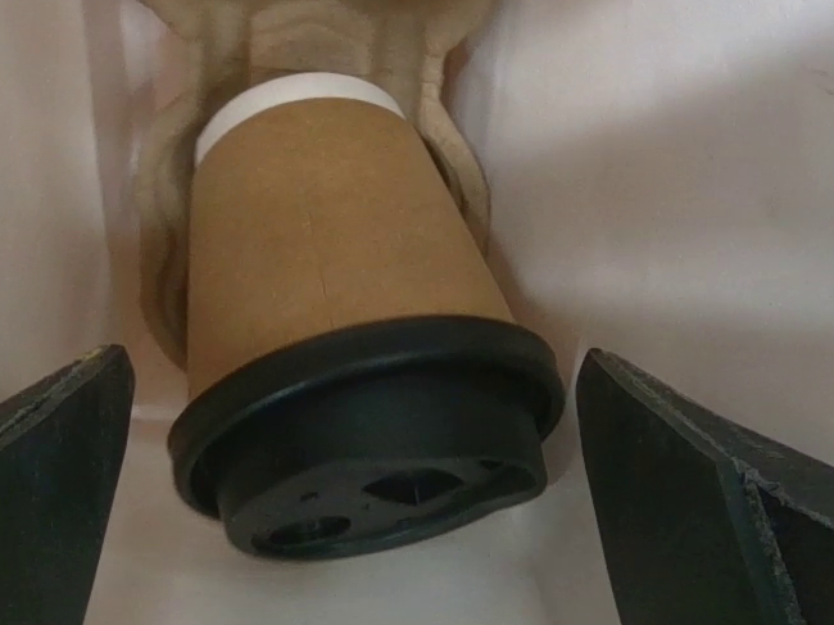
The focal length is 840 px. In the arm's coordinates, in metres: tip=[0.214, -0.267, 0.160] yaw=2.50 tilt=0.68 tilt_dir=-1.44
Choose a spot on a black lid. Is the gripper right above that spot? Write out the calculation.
Black lid: at (375, 443)
Going straight down, the gripper lands at: (355, 373)
Offset right in the picture ≈ 0.018 m
Offset up in the picture ≈ 0.006 m (measured in the arm's xy plane; from this camera angle, the point appears below the landing spot)
Picture right, in the arm's axes = (cos(yaw), sin(yaw)) = (cos(2.50), sin(2.50)) = (-0.801, 0.598)
Picture up, in the arm's axes = (-sin(yaw), cos(yaw)) = (-0.598, -0.801)
Move = offset right × picture right + offset up × picture up = 0.018 × (-0.801, 0.598) + 0.006 × (-0.598, -0.801) = (-0.018, 0.006) m
Goal = tip + move = (0.214, -0.267) + (-0.018, 0.006) = (0.196, -0.261) m
Length of the move = √((-0.018)² + 0.006²) = 0.019 m
Lined up (within 0.02 m)? 0.019 < 0.02, so yes
